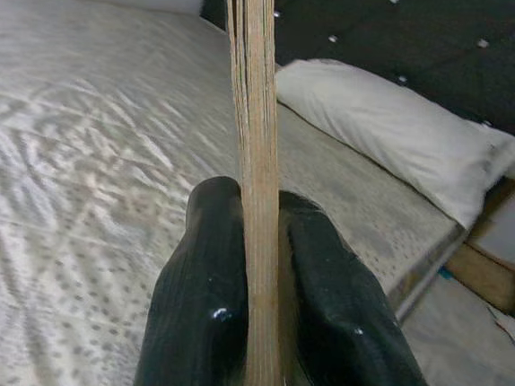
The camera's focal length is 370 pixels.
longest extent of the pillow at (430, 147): 584 millimetres.
